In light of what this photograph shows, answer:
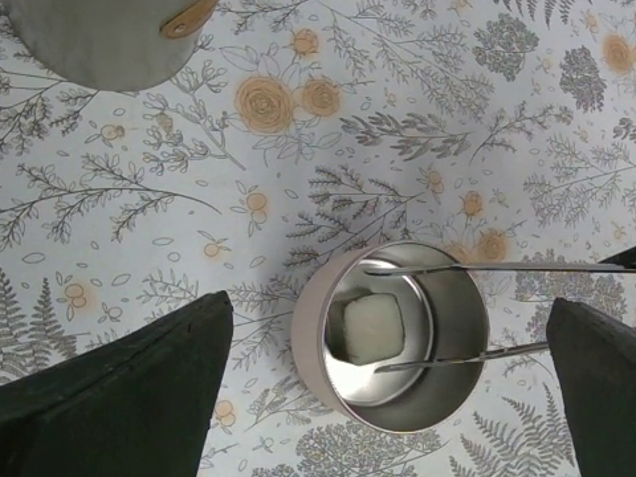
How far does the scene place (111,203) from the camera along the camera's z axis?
1.147 feet

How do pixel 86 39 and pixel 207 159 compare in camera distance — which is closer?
pixel 86 39

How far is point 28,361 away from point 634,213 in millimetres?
492

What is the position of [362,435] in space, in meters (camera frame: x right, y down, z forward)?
(0.031, 0.134, 0.387)

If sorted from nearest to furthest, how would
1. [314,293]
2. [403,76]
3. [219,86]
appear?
[314,293]
[219,86]
[403,76]

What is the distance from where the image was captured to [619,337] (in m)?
0.102

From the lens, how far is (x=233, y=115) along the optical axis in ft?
1.245

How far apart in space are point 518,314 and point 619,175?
18.0cm

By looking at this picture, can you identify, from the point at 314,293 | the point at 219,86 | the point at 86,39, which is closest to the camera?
the point at 86,39

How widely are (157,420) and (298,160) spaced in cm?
29.4

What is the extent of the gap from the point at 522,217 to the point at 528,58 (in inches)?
5.54

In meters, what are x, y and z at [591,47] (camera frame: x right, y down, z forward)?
(0.256, -0.180, 0.504)

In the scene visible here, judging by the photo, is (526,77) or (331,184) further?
(526,77)

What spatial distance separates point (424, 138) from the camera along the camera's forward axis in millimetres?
428

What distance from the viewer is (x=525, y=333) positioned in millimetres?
444

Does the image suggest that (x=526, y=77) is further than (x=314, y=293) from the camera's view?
Yes

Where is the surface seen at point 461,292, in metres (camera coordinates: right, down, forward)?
(0.095, 0.035, 0.367)

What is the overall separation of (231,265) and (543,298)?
25.8 cm

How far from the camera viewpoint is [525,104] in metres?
0.468

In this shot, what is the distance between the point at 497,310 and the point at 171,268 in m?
0.245

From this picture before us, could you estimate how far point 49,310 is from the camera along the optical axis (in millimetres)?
333

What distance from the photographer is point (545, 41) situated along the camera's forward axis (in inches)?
19.03

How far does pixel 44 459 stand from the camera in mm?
78
